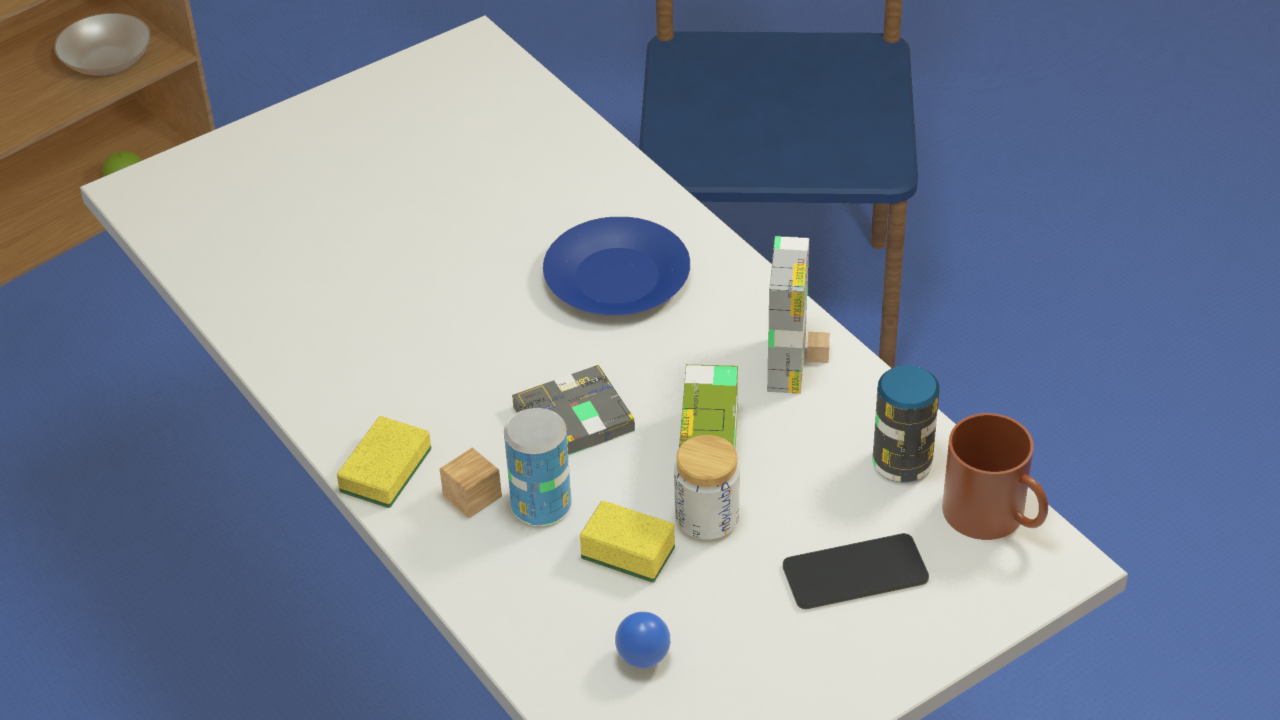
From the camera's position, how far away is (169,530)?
11.753 feet

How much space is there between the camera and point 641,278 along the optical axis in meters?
2.665

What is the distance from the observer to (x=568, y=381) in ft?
8.253

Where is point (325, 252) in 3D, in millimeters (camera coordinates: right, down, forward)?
(-386, -132, 2720)

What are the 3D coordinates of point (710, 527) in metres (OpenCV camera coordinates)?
(0.075, 0.178, 2.349)

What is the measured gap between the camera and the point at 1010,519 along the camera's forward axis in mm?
2346

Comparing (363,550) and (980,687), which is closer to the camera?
(980,687)

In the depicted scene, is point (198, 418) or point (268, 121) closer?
point (268, 121)

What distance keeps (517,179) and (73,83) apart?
150.2 centimetres

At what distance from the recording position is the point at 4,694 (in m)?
3.353

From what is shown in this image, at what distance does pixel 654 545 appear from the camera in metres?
2.315

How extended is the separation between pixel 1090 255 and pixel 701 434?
1804 mm

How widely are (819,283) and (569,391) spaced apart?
60.00 inches

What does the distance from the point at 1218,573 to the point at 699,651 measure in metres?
1.464

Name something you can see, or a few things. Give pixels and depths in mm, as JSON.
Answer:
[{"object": "box", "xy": [581, 407], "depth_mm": 2485}, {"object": "jar", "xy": [707, 487], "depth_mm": 2311}]

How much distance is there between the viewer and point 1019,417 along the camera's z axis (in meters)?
3.713

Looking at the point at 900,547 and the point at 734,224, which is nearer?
the point at 900,547

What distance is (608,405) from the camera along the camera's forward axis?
2.486 m
